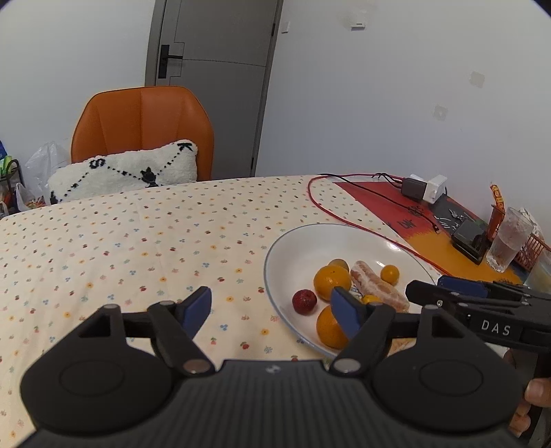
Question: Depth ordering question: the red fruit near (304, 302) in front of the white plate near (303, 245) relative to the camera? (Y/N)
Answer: Y

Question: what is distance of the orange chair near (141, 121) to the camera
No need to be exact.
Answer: 73cm

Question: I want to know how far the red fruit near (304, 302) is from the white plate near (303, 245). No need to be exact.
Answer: 9cm

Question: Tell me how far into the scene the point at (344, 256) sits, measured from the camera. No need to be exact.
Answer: 33cm

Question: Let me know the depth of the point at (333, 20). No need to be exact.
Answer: 101cm

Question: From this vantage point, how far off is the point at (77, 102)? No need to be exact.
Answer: 115cm

